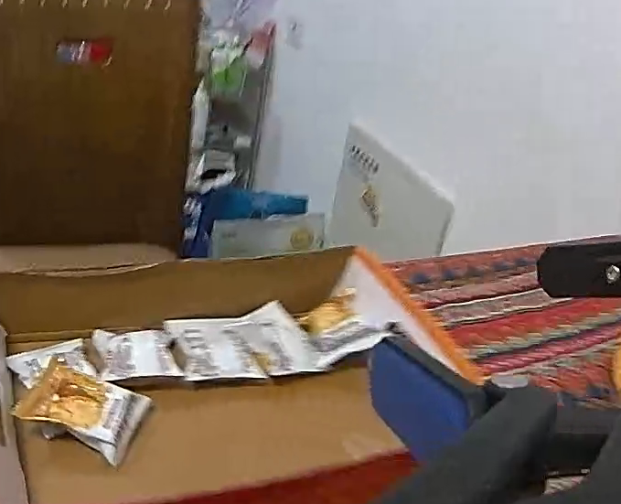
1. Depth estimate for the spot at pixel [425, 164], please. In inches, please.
About 53.1 inches.
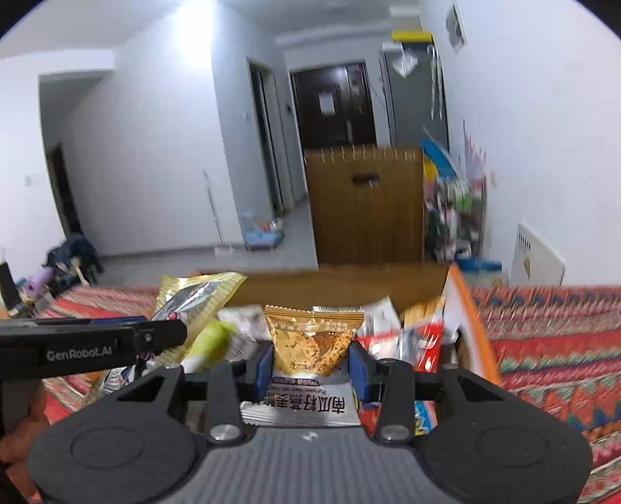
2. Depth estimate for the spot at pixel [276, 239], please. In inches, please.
About 105.2 inches.
